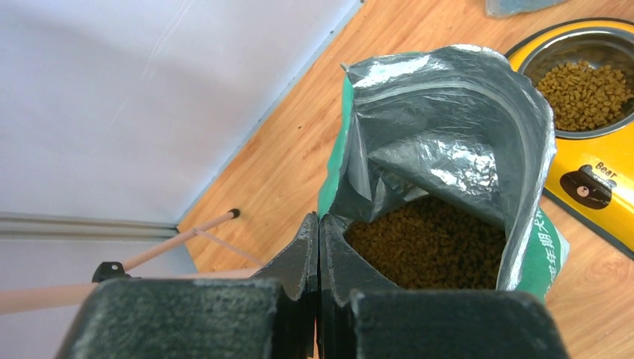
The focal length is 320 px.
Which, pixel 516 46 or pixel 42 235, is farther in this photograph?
pixel 42 235

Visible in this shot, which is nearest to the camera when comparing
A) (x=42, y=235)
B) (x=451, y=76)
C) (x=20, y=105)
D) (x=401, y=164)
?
(x=451, y=76)

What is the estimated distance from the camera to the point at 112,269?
0.35m

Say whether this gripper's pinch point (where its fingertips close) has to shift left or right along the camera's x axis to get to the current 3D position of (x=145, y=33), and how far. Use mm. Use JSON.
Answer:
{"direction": "left", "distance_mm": 246}

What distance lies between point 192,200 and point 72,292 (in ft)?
1.45

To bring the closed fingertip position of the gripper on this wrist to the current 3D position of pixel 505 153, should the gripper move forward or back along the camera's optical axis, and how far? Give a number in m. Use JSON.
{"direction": "forward", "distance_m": 0.021}

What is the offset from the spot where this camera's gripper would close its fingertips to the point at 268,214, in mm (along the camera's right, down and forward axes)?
(-102, 43, 469)

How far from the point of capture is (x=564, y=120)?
0.39m

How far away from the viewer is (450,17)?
504 mm

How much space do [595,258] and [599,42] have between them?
0.25 metres

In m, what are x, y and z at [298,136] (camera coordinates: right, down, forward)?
(-0.046, -0.087, 0.614)

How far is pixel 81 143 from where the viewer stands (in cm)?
50.5

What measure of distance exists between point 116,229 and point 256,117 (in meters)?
0.37

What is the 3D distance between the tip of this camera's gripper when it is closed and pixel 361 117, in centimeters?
7.5

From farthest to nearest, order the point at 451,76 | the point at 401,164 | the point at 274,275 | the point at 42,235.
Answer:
the point at 42,235 → the point at 401,164 → the point at 451,76 → the point at 274,275

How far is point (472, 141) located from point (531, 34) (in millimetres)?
374

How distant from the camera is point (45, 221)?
55.4cm

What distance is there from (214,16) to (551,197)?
1.733ft

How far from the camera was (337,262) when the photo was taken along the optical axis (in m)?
0.09

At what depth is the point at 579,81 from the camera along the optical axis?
15.25 inches

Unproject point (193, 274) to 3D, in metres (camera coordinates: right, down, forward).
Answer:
(-0.275, 0.194, 0.684)

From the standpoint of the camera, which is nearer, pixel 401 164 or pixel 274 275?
pixel 274 275

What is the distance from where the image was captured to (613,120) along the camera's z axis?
14.40 inches

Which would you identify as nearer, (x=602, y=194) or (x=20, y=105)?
(x=602, y=194)

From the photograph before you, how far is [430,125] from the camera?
7.69 inches

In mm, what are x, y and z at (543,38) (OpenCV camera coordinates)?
(275, -180, 398)

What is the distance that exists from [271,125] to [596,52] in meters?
0.51
